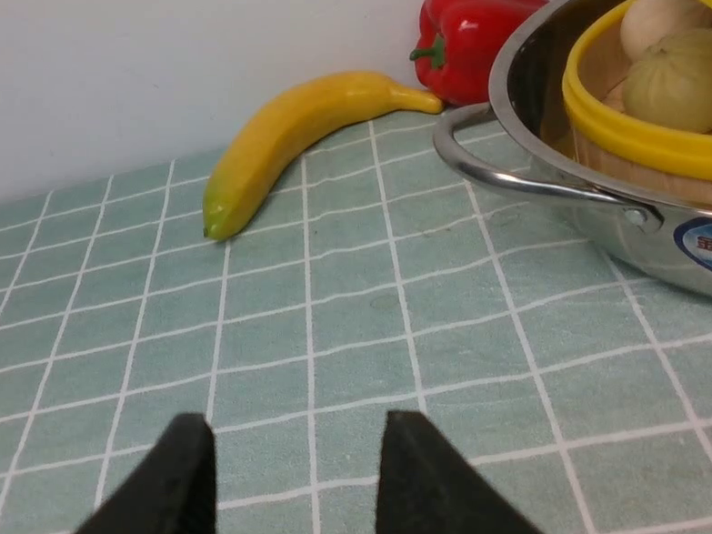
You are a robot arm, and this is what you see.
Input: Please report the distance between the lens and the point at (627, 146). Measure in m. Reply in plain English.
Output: 0.340 m from the camera.
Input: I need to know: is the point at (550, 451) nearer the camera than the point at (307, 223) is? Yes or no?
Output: yes
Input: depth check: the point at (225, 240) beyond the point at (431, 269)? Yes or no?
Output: yes
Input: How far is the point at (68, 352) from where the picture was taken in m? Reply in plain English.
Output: The point at (68, 352) sits about 0.435 m away.
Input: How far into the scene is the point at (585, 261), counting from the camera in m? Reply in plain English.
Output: Around 0.397 m.
